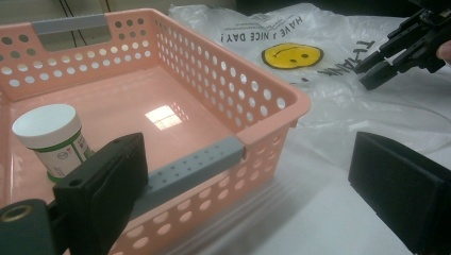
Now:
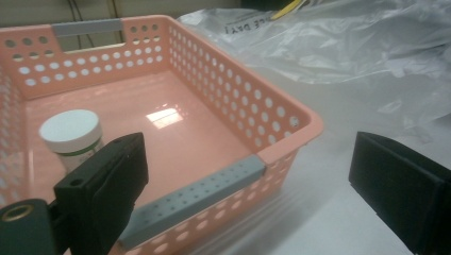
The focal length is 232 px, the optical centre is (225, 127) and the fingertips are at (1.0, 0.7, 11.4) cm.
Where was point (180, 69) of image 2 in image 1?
[168, 63]
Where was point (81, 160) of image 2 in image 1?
[59, 157]
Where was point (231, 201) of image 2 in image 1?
[216, 189]
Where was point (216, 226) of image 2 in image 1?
[203, 219]
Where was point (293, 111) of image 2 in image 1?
[278, 91]
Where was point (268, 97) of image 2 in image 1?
[253, 80]
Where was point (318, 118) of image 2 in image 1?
[305, 97]
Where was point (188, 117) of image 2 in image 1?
[179, 111]
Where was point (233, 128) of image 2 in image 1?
[223, 117]
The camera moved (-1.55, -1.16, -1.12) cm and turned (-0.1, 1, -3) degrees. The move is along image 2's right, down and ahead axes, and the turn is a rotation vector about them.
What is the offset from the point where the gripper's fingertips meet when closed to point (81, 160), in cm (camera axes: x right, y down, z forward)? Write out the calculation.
In image 1: (59, 157)
Lens distortion: small
With the camera's turn undone = (59, 157) rotated by (0.1, -1, 3) degrees = (51, 148)
Parallax in x = 51 - 81 = -30 px
Pixels from centre = 51 - 225 = -174 px
Depth = (focal length * move right - pixels from centre * move ahead) / parallax = (232 * (-1.55) - (-174) * (-1.12)) / (-30) = (-359.6 - 194.88) / (-30) = -554.48 / (-30) = 18.5 cm
Right of the camera = (x - centre x) * depth / focal length = (81 - 225) * 18.5 / 232 = -11.5 cm
Down from the camera = (y - centre y) * depth / focal length = (160 - 127) * 18.5 / 232 = 2.6 cm
From the fingertips = (right, down, depth) - fingertips = (-11.5, 2.6, 18.5) - (1.0, 0.7, 11.4) = (-12.5, 1.9, 7.1) cm
If I closed now, would that point be between the fingertips? no
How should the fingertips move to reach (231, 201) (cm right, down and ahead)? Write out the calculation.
In image 1: (216, 189)
Lens distortion: small
With the camera's turn undone = (216, 189) rotated by (0.1, -1, 3) degrees = (209, 188)
Parallax in x = 209 - 231 = -22 px
Pixels from centre = 209 - 225 = -16 px
Depth = (focal length * move right - pixels from centre * move ahead) / parallax = (232 * (-1.55) - (-16) * (-1.12)) / (-22) = (-359.6 - 17.92) / (-22) = -377.52 / (-22) = 17.2 cm
Right of the camera = (x - centre x) * depth / focal length = (231 - 225) * 17.2 / 232 = 0.4 cm
Down from the camera = (y - centre y) * depth / focal length = (201 - 127) * 17.2 / 232 = 5.5 cm
From the fingertips = (right, down, depth) - fingertips = (0.4, 5.5, 17.2) - (1.0, 0.7, 11.4) = (-0.6, 4.8, 5.8) cm
If I closed now, would that point be between the fingertips? no
